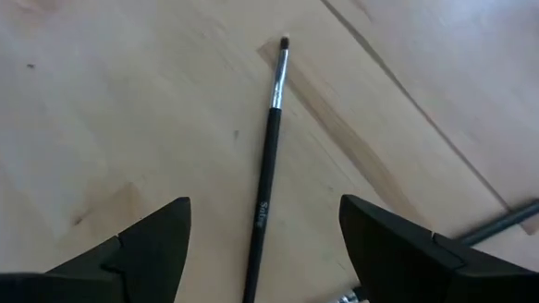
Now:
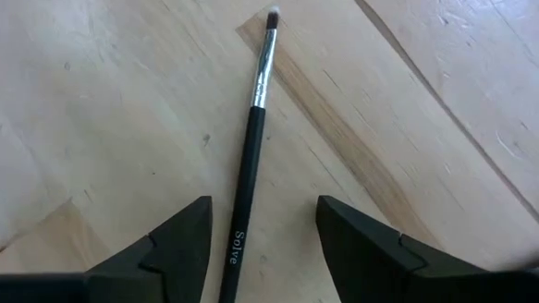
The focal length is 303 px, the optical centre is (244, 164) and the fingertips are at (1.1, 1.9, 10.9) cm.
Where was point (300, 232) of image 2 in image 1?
[311, 204]
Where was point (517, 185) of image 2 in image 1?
[474, 165]
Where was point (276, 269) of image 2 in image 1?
[292, 232]
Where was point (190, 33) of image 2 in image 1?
[223, 55]
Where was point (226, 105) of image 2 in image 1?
[250, 107]
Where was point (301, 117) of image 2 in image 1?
[308, 115]
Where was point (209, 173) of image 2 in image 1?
[239, 160]
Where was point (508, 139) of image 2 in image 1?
[466, 129]
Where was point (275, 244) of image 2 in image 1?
[291, 213]
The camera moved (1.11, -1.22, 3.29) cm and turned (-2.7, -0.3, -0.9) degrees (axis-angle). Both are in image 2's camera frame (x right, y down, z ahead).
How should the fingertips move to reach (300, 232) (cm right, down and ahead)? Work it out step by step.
Match in image 1: (311, 204)
Lens distortion: small
With the camera's turn undone = (311, 204) rotated by (2.7, 0.3, 0.9) degrees = (312, 191)
Parallax in y = 191 − 232 = -41 px
Pixels from centre = 191 − 164 = 27 px
Depth = (focal length × move down − pixels from centre × move ahead) ÷ parallax = (303 × (-1.22) − 27 × 3.29) ÷ (-41) = (-369.66 − 88.83) ÷ (-41) = -458.49 ÷ (-41) = 11.2 cm
Right of the camera = (x − centre x) × depth ÷ focal length = (300 − 244) × 11.2 ÷ 303 = 2.1 cm
Down from the camera = (y − centre y) × depth ÷ focal length = (232 − 164) × 11.2 ÷ 303 = 2.5 cm
Offset = (right, down, depth) − fingertips = (2.1, 2.5, 11.2) − (1.1, 1.9, 10.9) = (1.0, 0.6, 0.3) cm
Is that point where the fingertips would close? yes
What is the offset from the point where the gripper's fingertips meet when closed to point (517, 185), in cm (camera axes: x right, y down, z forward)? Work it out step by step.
Match in image 1: (474, 165)
Lens distortion: small
With the camera's turn undone = (474, 165) rotated by (2.7, 0.3, 0.9) degrees = (477, 154)
Parallax in x = 477 − 517 = -40 px
Pixels from centre = 477 − 244 = 233 px
Depth = (focal length × move right − pixels from centre × move ahead) ÷ parallax = (303 × 1.11 − 233 × 3.29) ÷ (-40) = (336.33 − 766.57) ÷ (-40) = -430.24 ÷ (-40) = 10.8 cm
Right of the camera ≈ 9.9 cm
Down from the camera ≈ 0.8 cm
Offset = (right, down, depth) − fingertips = (9.9, 0.8, 10.8) − (1.1, 1.9, 10.9) = (8.8, -1.1, -0.1) cm
Is that point where the fingertips would close? no
